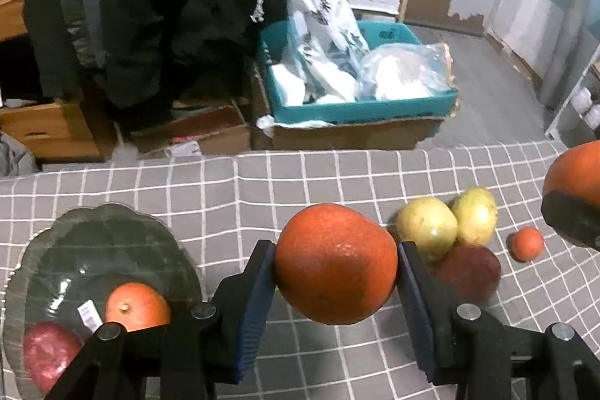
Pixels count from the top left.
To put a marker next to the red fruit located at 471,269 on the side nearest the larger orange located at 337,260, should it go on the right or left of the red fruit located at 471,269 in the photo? left
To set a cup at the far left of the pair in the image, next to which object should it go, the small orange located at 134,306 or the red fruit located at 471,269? the small orange
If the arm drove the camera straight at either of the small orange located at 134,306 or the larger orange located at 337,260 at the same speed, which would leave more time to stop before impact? the small orange
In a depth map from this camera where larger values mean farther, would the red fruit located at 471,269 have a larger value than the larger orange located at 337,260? yes
